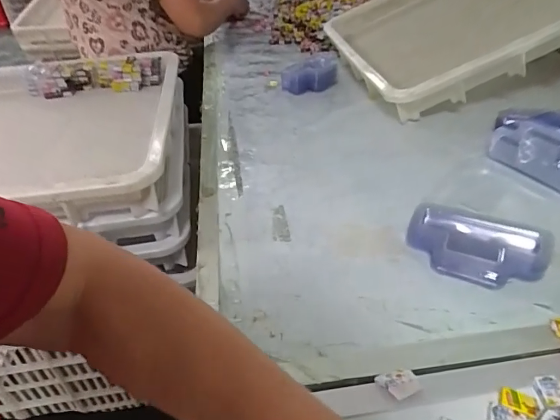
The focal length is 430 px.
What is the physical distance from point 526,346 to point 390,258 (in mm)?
155

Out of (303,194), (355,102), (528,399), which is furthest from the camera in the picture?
(355,102)

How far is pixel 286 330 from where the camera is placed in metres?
0.420

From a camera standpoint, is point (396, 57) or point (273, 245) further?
point (396, 57)

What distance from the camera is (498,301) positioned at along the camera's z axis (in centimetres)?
43.3

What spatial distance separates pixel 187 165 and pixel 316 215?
30.4 cm

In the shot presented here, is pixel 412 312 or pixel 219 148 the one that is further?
pixel 219 148

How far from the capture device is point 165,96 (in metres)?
0.768

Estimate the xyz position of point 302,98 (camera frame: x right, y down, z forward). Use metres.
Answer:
(0.043, -0.221, 0.845)

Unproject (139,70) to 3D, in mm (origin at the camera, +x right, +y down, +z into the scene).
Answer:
(-261, -259, 796)

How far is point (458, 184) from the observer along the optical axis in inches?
23.41

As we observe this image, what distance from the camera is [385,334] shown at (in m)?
0.412

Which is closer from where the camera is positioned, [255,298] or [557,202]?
[255,298]

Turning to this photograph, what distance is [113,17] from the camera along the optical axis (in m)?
0.999

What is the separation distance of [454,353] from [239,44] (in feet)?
3.167

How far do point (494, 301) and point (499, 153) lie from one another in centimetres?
27.5

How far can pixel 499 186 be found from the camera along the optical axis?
58.7 centimetres

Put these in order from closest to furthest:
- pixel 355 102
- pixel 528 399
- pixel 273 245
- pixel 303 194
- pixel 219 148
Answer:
pixel 528 399, pixel 273 245, pixel 303 194, pixel 219 148, pixel 355 102

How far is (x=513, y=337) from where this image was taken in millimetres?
401

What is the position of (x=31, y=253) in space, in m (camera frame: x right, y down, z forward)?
(-0.136, 0.024, 0.234)

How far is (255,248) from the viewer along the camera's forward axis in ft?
1.678

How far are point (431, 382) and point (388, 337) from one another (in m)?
0.057

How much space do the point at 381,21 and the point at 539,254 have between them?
75.4cm
